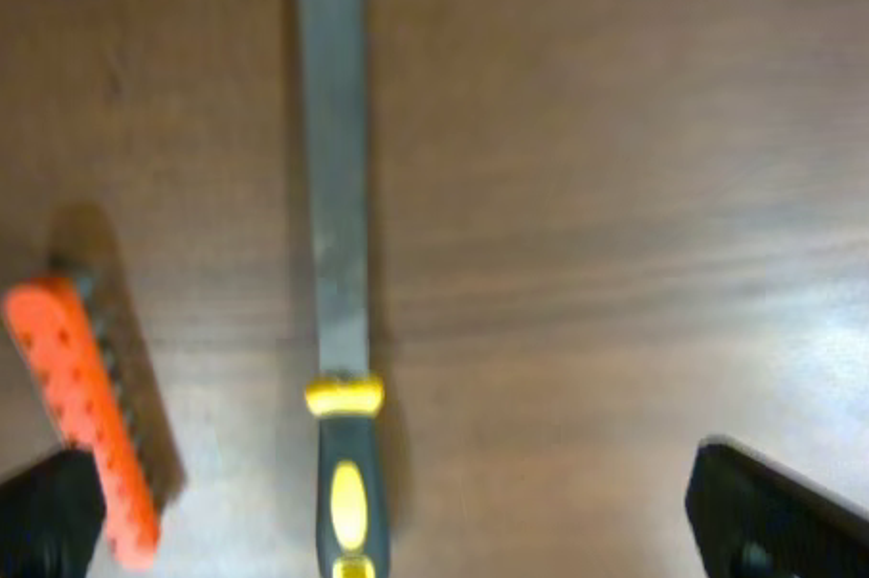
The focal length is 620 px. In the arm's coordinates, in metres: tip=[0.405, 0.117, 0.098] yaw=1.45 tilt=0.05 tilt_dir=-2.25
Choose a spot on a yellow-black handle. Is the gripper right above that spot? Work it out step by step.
Yellow-black handle: at (345, 400)
Where the gripper would land: (414, 222)
Error right in the image ≈ -0.021 m
Error up in the image ≈ -0.059 m
Image right, in the arm's axes = (cos(yaw), sin(yaw)) = (cos(1.45), sin(1.45)) = (0.121, 0.993)
Image up, in the arm's axes = (-sin(yaw), cos(yaw)) = (-0.993, 0.121)
Move = error right × image right + error up × image up = -0.021 × (0.121, 0.993) + (-0.059) × (-0.993, 0.121) = (0.056, -0.028) m
Target = tip + move = (0.405, 0.117) + (0.056, -0.028) = (0.461, 0.089) m
Length of the move = √(0.056² + (-0.028)²) = 0.063 m
Lined up (within 0.02 m)? 0.063 ≥ 0.02, so no
